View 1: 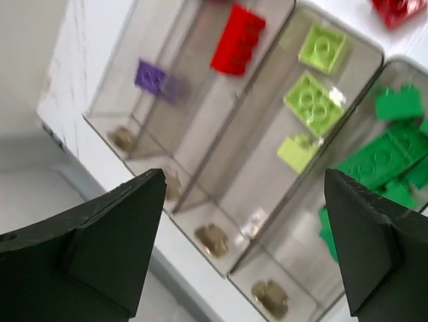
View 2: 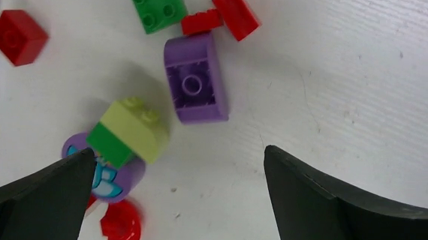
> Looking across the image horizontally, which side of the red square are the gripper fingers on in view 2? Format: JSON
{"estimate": "right"}
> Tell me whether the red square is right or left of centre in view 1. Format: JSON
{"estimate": "right"}
